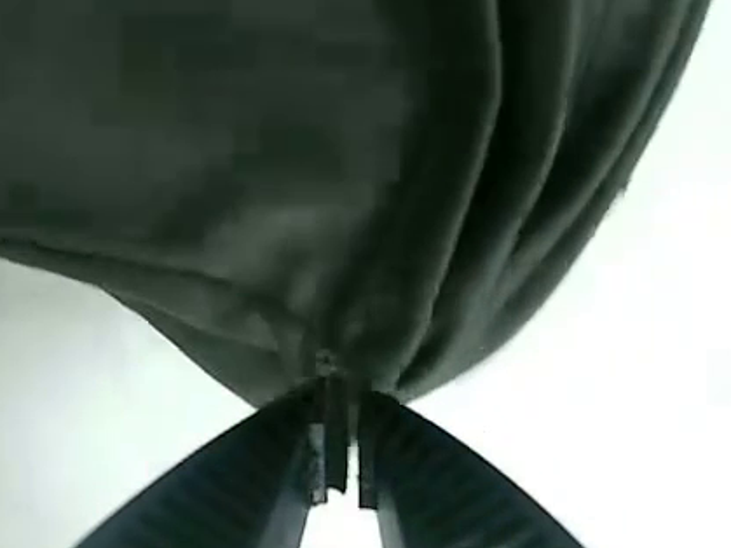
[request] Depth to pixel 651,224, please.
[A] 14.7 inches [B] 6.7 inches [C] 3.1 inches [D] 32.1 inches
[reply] [B]
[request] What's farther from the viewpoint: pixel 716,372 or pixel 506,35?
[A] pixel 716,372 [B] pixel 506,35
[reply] [A]
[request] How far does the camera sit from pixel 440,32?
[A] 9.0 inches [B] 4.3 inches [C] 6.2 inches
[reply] [C]
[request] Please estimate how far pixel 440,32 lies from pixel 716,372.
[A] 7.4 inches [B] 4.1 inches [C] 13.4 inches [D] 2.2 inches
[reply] [B]
